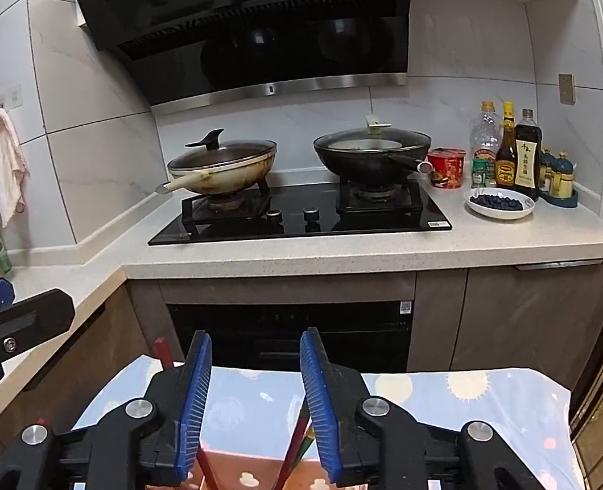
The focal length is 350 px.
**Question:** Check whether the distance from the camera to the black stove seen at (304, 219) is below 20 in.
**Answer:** No.

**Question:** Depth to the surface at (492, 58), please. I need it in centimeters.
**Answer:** Somewhere near 99.7 cm.

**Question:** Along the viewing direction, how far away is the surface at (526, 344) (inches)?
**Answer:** It's roughly 30.2 in from the lens.

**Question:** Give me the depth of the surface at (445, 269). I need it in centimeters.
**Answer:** Depth: 70.8 cm.

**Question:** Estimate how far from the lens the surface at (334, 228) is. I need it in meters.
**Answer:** Depth: 0.831 m.

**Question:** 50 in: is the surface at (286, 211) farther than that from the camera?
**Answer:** No.

